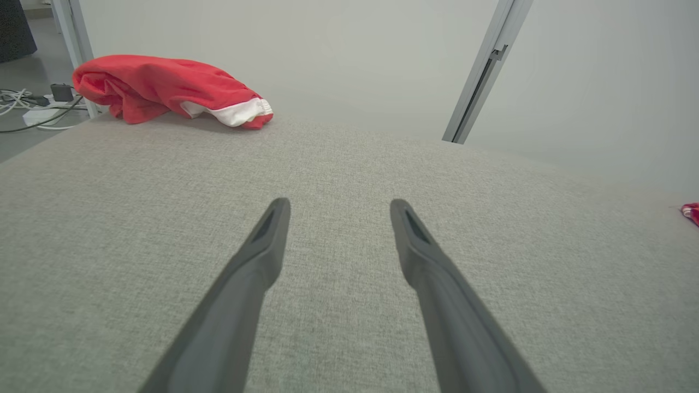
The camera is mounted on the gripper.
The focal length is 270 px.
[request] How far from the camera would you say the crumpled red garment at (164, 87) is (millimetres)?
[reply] 294 mm
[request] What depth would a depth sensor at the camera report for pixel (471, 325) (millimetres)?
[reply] 58 mm
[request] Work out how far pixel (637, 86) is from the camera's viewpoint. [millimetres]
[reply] 617 mm
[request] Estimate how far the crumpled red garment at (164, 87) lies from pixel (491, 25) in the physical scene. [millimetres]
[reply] 649 mm
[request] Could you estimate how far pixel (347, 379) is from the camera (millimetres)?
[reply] 141 mm
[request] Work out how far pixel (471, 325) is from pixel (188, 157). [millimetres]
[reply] 294 mm
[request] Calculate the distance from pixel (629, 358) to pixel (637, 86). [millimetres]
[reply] 768 mm
